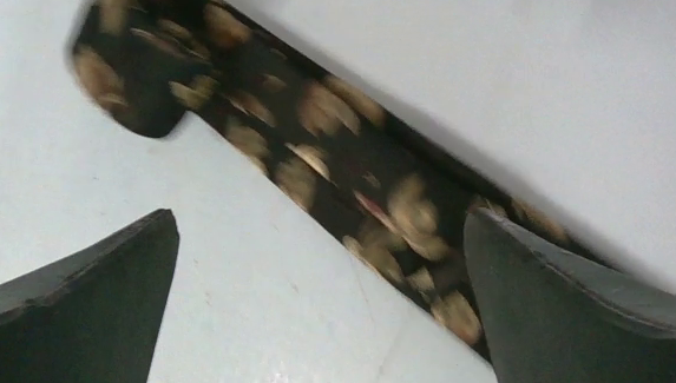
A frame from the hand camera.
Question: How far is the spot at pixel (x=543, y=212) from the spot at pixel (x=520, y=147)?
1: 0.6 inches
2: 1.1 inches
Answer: 2

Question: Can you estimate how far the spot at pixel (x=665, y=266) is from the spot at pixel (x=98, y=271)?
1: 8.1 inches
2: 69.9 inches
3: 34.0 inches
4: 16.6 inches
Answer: 1

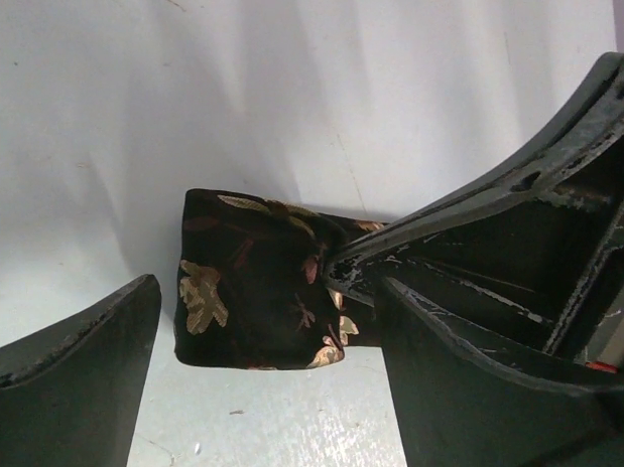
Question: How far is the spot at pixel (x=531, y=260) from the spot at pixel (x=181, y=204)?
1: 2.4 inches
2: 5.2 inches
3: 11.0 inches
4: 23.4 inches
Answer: 2

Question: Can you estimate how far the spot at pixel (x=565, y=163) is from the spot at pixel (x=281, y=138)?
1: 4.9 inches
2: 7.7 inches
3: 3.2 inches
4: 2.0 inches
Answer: 1

